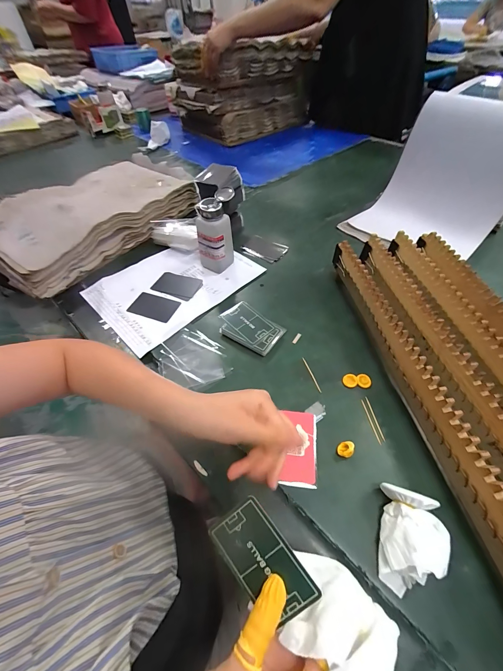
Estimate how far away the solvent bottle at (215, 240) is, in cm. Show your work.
Edges: (210, 197), (218, 273)
Physical size: about 14.6 cm
Size in the image = sqrt((218 - 210)^2 + (273 - 197)^2) = 76 px
Focal length: about 280 px
Depth = focal length * physical size / size in the image = 280 * 14.6 / 76 = 53.8 cm
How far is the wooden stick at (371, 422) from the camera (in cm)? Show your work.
Edges: (361, 399), (380, 444)
Physical size: about 6.6 cm
Size in the image = sqrt((380 - 361)^2 + (444 - 399)^2) = 49 px
Depth = focal length * physical size / size in the image = 280 * 6.6 / 49 = 37.7 cm
